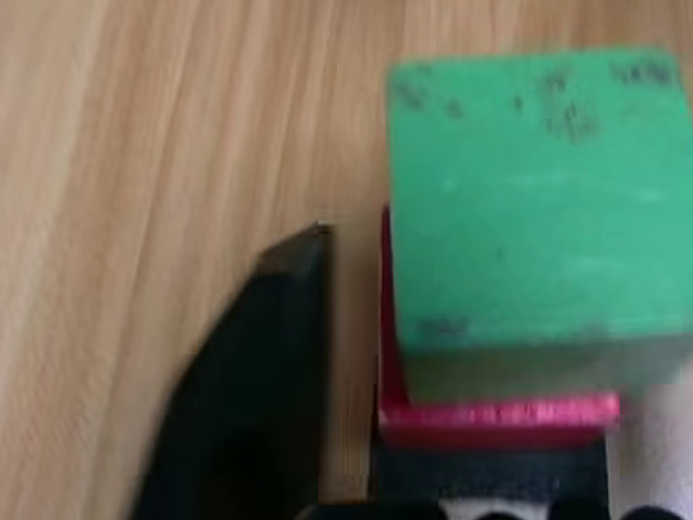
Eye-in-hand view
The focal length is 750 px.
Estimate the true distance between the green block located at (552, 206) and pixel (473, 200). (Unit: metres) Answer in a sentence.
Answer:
The estimated distance from pixel (473, 200) to the green block located at (552, 206) is 0.011 metres.
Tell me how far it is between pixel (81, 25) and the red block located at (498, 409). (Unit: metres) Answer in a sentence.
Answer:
The distance from pixel (81, 25) to the red block located at (498, 409) is 0.150 metres.
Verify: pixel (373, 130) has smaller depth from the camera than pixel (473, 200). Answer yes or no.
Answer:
no
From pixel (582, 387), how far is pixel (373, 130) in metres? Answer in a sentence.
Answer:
Going straight from pixel (582, 387) to pixel (373, 130) covers 0.092 metres.
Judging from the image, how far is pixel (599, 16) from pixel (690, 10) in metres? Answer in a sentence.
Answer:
In the real scene, pixel (599, 16) and pixel (690, 10) are separated by 0.025 metres, point to point.
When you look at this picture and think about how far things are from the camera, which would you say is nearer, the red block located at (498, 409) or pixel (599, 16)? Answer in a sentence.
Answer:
Out of the red block located at (498, 409) and pixel (599, 16), closest to the camera is the red block located at (498, 409).
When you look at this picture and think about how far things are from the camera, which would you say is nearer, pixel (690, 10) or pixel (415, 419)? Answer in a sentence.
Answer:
Of pixel (690, 10) and pixel (415, 419), the lower depth value goes to pixel (415, 419).
